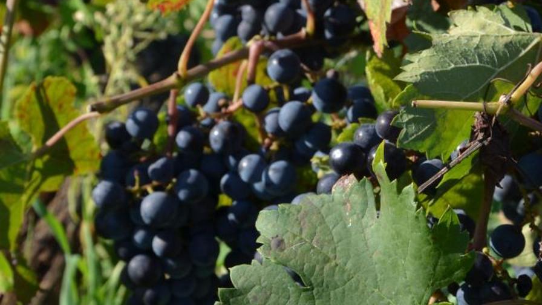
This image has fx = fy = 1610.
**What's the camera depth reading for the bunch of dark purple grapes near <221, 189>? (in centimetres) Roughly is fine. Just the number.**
78

